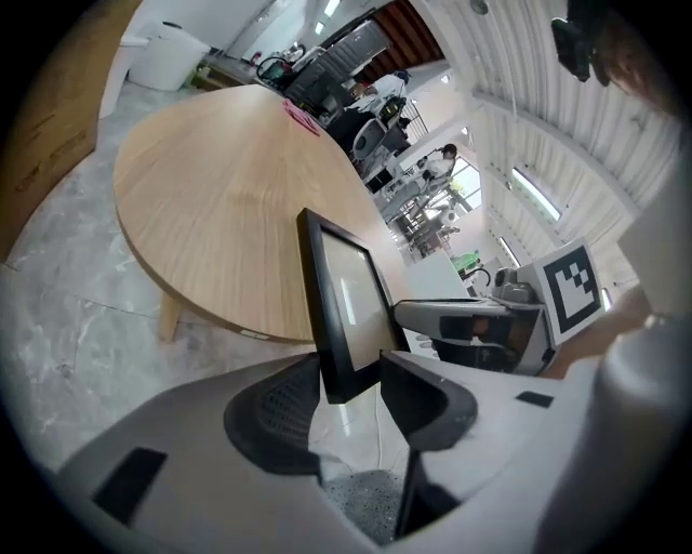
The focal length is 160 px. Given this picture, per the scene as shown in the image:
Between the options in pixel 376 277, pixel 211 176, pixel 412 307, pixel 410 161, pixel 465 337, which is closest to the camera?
pixel 211 176

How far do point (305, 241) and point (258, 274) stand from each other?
49 millimetres

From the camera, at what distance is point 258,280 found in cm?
9.1

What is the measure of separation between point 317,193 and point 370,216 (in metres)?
0.180

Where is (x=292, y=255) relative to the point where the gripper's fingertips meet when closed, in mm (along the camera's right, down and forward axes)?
(-51, -67, 11)

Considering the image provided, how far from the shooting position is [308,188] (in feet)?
0.645

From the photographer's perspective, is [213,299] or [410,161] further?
[410,161]

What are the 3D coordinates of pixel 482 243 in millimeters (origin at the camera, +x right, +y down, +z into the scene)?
(5136, -1137, 5156)

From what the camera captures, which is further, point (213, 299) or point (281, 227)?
point (281, 227)

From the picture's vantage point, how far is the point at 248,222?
0.333 ft

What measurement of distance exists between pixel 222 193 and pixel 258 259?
5.8cm

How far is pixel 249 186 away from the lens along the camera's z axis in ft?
0.381

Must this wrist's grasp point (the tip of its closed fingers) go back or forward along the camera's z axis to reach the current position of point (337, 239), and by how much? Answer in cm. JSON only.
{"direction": "forward", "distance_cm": 5.5}

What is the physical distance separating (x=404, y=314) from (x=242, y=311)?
0.454 ft

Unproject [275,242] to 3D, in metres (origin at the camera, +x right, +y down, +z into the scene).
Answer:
(-0.054, -0.023, 0.113)

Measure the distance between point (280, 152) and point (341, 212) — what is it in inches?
4.98

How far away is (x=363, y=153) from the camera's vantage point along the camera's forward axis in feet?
4.890

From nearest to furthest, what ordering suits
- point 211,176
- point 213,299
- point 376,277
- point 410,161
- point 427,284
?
point 213,299 → point 211,176 → point 376,277 → point 427,284 → point 410,161

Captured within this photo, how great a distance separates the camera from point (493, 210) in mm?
3902

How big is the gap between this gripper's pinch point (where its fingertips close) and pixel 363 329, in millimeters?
18

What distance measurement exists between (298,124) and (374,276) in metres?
0.506

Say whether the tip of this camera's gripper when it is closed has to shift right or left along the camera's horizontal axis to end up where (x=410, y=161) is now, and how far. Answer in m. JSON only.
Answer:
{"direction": "right", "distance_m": 1.084}

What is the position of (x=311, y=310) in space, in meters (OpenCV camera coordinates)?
(-0.025, 0.025, 0.108)

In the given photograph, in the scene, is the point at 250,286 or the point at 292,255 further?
the point at 292,255

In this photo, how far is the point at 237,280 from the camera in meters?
0.080

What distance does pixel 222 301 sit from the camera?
0.069m

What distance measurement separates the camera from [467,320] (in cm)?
11.5
